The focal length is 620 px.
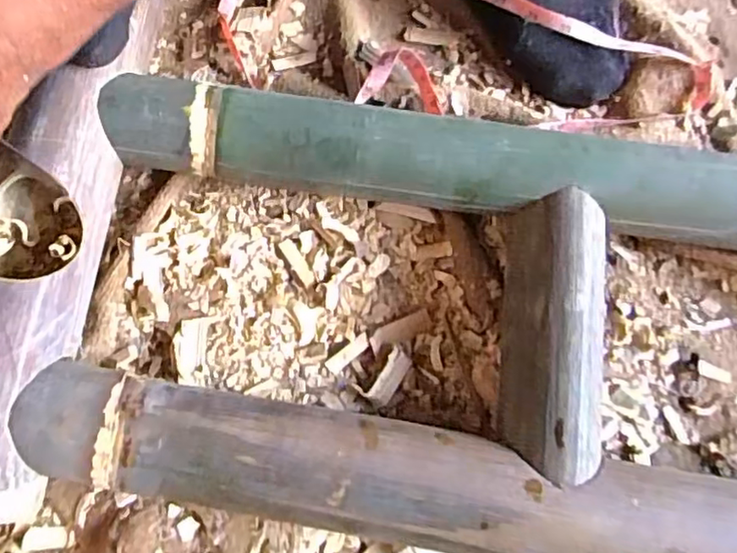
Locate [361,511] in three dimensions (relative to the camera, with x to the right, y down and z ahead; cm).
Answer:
(-0.8, 12.6, 36.5)

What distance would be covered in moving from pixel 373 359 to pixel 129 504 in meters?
0.184

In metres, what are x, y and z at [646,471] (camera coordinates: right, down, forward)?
(0.149, 0.105, 0.401)

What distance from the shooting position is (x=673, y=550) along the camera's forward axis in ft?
1.245

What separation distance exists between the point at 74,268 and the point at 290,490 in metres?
0.185

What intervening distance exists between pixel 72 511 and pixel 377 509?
19.5 centimetres

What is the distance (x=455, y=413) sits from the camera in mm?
447

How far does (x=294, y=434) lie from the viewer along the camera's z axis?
36.3 cm

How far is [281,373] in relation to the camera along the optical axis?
0.431m

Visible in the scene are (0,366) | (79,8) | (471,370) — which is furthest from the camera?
(471,370)

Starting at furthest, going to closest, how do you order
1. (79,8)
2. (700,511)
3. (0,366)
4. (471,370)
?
(471,370)
(700,511)
(0,366)
(79,8)

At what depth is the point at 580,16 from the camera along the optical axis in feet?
1.599

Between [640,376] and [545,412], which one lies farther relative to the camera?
[640,376]

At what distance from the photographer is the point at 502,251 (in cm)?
47.1

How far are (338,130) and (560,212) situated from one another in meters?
0.148

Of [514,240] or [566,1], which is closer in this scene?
[514,240]

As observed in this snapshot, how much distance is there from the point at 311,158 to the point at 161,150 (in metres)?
0.102

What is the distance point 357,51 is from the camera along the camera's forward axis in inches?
18.53

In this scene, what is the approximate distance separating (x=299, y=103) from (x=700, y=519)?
0.322 meters

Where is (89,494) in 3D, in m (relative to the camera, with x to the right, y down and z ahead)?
(-0.180, 0.139, 0.393)

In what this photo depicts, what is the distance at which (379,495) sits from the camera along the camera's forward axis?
36.4 centimetres

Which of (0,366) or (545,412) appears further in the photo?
(545,412)

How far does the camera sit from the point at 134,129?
1.266ft
